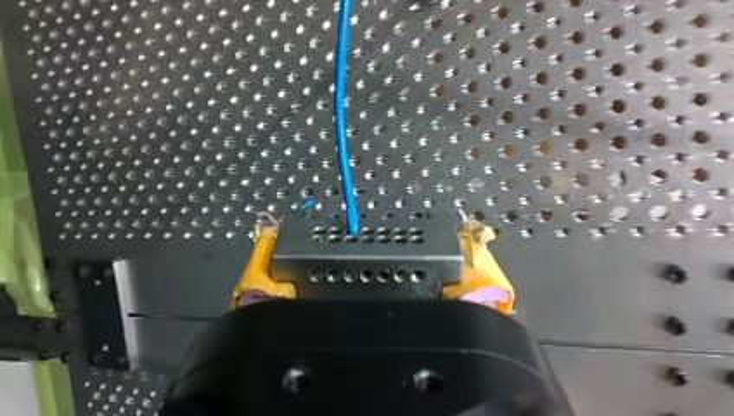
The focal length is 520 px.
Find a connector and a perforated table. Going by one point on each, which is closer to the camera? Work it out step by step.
Connector: pixel (393, 264), depth ≈ 11.5 cm
Perforated table: pixel (561, 104), depth ≈ 31.8 cm
Depths: 11.5 < 31.8
Answer: connector
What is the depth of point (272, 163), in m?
0.402
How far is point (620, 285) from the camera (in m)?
0.323
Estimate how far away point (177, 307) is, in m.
0.464
